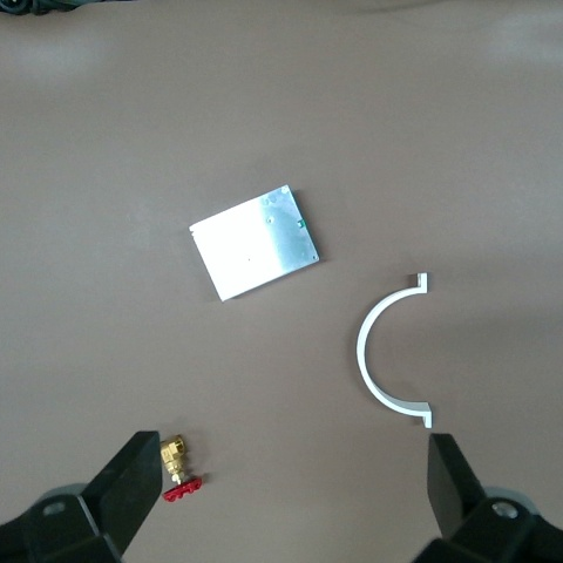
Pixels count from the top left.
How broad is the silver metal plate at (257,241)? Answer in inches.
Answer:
~5.1 inches
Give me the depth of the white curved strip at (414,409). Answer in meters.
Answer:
~0.586 meters
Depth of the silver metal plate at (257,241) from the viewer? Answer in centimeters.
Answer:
~55.0 centimeters
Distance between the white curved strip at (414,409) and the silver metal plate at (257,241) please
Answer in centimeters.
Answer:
~29.4 centimeters
